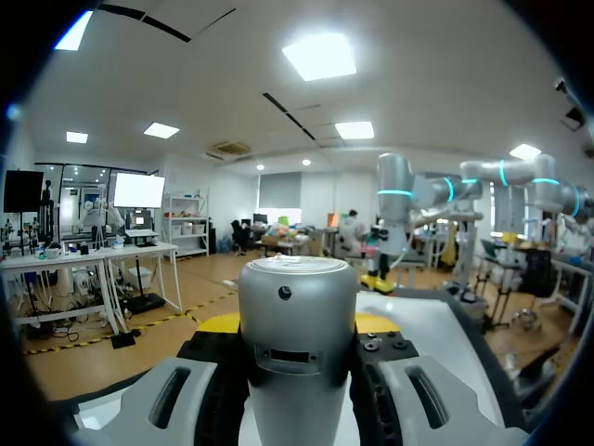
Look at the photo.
Input: By what amount is the spot at (x=451, y=287) deeper than the probe at pixel (x=297, y=325) in m? Digits only.
Output: 1.73
Input: Guess how far the spot at (x=207, y=229) is from the lens. Measure in m. Digits only.
Output: 4.73
Input: the camera and the spot at (x=429, y=100) less than 3 m apart? Return a boolean.
Output: true
Input: Say how far the spot at (x=429, y=100) is from the probe at pixel (x=297, y=325). Measure in m. Digits only.
Output: 2.91
Input: Could you tell me how far apart the spot at (x=300, y=157) and the spot at (x=393, y=222) really are in m? Digits only.
Output: 4.32
